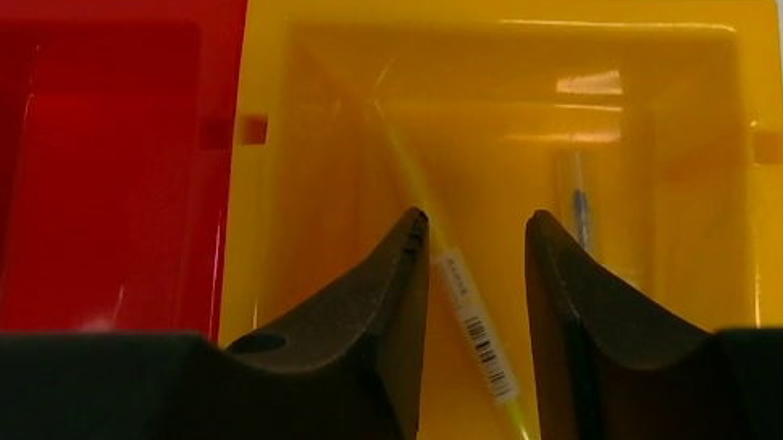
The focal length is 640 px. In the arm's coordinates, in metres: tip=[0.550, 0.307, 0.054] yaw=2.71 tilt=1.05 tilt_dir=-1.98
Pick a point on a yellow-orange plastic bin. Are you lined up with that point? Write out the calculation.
Yellow-orange plastic bin: pixel (494, 83)
Going straight down, the gripper lands at: (487, 235)
Offset right in the picture ~ 0.004 m
Offset up in the picture ~ 0.041 m
Picture right, in the arm's axes = (cos(yaw), sin(yaw)) = (cos(2.71), sin(2.71)) = (-0.908, 0.418)
Picture up, in the arm's axes = (-sin(yaw), cos(yaw)) = (-0.418, -0.908)
Move = offset right * picture right + offset up * picture up = 0.004 * (-0.908, 0.418) + 0.041 * (-0.418, -0.908) = (-0.021, -0.036) m
Target = tip + move = (0.550, 0.307) + (-0.021, -0.036) = (0.529, 0.271) m
Length of the move = sqrt((-0.021)**2 + (-0.036)**2) = 0.042 m
Lined up (within 0.02 m)? 0.042 >= 0.02, so no
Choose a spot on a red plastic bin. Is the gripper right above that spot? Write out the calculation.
Red plastic bin: pixel (99, 91)
Going straight down, the gripper lands at: (487, 235)
Offset right in the picture ~ -0.125 m
Offset up in the picture ~ 0.047 m
Picture right, in the arm's axes = (cos(yaw), sin(yaw)) = (cos(2.71), sin(2.71)) = (-0.908, 0.418)
Picture up, in the arm's axes = (-sin(yaw), cos(yaw)) = (-0.418, -0.908)
Move = offset right * picture right + offset up * picture up = -0.125 * (-0.908, 0.418) + 0.047 * (-0.418, -0.908) = (0.094, -0.095) m
Target = tip + move = (0.550, 0.307) + (0.094, -0.095) = (0.644, 0.212) m
Length of the move = sqrt(0.094**2 + (-0.095)**2) = 0.134 m
Lined up (within 0.02 m)? 0.134 >= 0.02, so no
